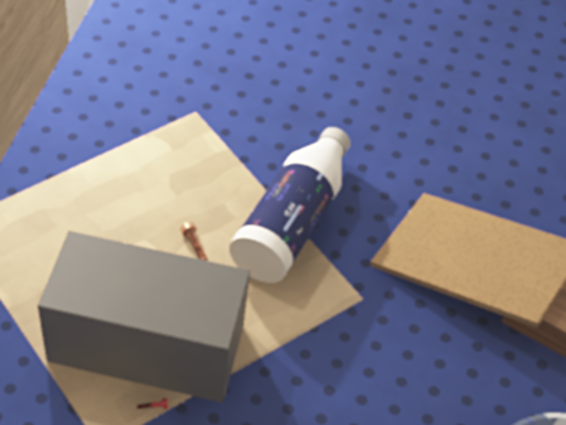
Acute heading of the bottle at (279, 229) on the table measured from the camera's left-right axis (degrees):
64°
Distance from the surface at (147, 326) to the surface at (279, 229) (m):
0.175 meters
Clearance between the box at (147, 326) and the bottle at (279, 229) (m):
0.053 meters
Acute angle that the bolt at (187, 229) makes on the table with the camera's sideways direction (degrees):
65°
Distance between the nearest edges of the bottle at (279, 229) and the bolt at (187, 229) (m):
0.023 meters
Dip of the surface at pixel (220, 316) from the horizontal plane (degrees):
0°
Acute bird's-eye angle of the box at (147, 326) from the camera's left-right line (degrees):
11°
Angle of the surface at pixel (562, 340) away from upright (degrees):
1°
